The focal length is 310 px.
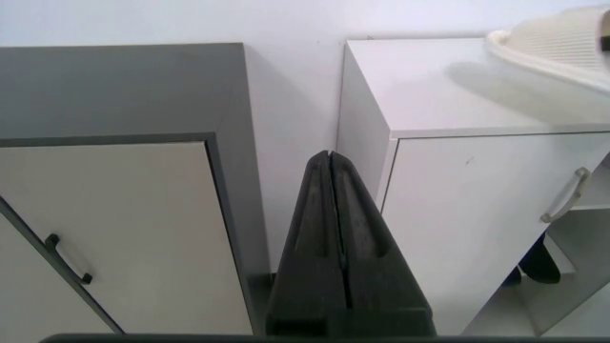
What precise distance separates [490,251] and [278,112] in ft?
1.317

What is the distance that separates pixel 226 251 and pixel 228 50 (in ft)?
0.951

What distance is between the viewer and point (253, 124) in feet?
1.893

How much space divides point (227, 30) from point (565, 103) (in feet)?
1.478

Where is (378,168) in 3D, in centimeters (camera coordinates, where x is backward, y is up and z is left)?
(-33.4, 0.8, -8.0)

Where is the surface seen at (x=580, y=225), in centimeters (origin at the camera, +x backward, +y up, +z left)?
(-58.4, -9.4, -52.8)

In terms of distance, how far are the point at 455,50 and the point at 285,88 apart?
27.0 centimetres

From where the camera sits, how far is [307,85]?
53.3 cm

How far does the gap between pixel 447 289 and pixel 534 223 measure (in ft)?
0.566

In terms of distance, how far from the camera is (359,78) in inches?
16.30

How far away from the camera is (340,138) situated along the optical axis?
55.6cm

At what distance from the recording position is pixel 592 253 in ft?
1.829

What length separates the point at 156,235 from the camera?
1.249ft

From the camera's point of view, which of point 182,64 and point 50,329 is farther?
point 50,329

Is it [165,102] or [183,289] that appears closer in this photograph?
[165,102]

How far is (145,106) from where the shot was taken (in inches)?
13.37

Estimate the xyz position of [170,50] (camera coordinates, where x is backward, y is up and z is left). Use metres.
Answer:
(-0.460, 0.187, 0.200)

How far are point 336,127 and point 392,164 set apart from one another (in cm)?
28.3

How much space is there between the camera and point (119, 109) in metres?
0.334

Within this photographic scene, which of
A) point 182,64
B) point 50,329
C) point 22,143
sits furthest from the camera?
point 50,329

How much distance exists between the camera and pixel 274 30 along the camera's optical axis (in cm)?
47.3

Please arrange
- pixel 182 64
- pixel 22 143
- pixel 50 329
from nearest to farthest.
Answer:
pixel 22 143 → pixel 182 64 → pixel 50 329
